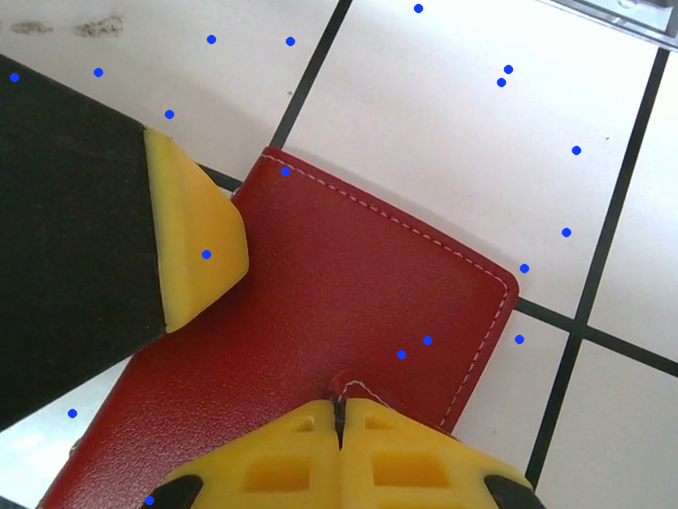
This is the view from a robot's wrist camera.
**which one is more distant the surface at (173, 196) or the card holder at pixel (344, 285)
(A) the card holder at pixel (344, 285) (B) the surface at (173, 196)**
A

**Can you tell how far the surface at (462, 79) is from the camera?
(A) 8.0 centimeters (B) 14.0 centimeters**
B

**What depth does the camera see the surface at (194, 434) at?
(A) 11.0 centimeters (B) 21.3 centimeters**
A

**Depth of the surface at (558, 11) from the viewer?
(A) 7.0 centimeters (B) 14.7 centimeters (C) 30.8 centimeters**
B

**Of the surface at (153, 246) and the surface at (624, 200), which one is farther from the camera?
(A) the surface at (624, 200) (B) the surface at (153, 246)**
A

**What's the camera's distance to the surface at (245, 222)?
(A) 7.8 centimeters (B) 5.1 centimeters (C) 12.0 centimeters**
C

